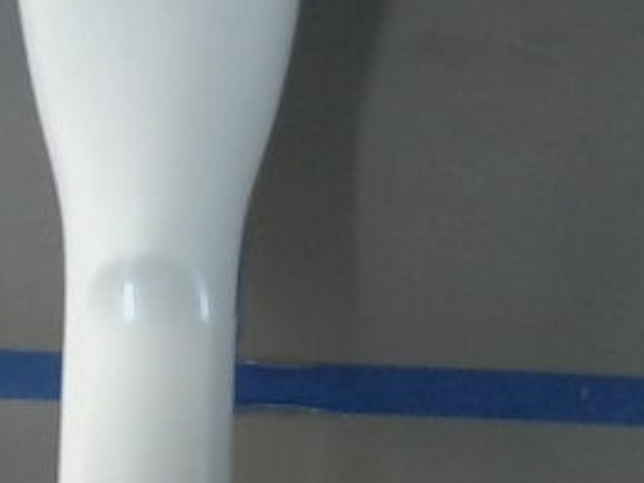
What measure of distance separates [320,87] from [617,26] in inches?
2.04

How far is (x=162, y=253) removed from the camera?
0.15 meters

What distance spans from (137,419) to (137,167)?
33 millimetres

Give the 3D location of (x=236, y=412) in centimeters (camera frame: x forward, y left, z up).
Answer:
(21.5, 1.6, -3.2)

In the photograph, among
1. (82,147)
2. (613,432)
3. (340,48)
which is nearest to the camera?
(82,147)

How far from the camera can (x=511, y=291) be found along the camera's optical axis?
21.6 cm

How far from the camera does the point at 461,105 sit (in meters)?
0.21

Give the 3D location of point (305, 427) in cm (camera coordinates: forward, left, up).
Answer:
(21.7, 0.3, -3.5)

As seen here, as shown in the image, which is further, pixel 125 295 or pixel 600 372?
pixel 600 372

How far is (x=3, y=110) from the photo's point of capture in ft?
0.65

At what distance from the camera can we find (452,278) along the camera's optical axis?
21.4cm

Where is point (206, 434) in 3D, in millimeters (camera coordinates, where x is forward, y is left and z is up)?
(150, 15, -26)

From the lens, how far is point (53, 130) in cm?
14.8

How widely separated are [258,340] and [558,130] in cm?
6.5

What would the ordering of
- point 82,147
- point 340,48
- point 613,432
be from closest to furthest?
point 82,147
point 340,48
point 613,432

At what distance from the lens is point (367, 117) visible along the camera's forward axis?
20.5cm

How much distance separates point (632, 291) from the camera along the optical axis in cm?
21.8

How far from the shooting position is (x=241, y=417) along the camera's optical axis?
215 mm

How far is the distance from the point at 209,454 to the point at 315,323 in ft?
0.21

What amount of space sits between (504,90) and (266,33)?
7.4 centimetres

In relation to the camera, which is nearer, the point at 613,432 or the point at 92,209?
the point at 92,209

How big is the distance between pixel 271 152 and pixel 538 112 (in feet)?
0.15
